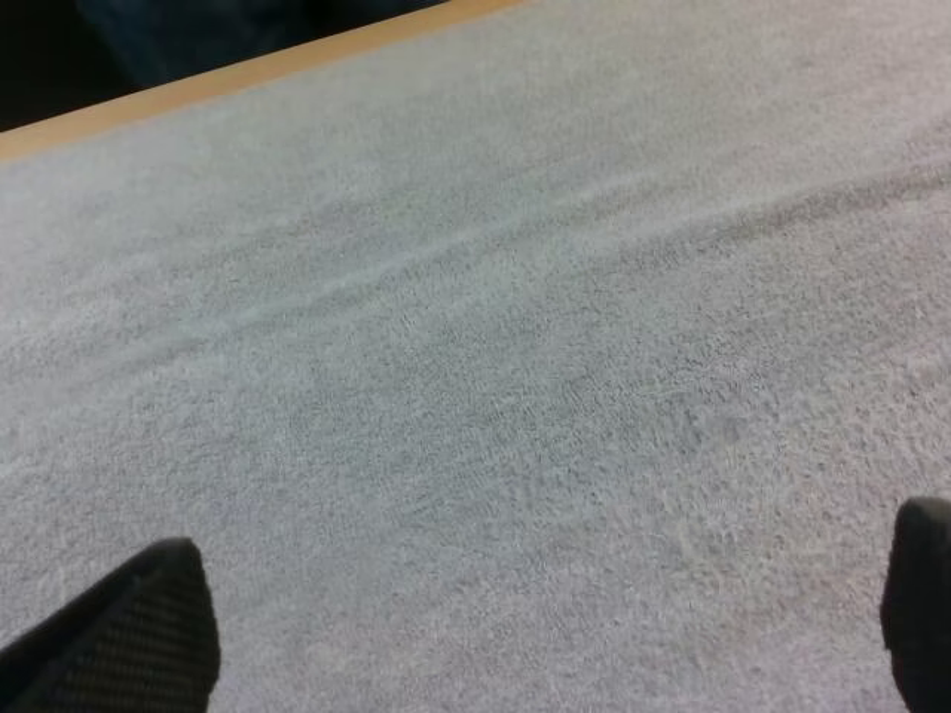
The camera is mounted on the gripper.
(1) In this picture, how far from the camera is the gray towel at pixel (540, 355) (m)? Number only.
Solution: 0.419
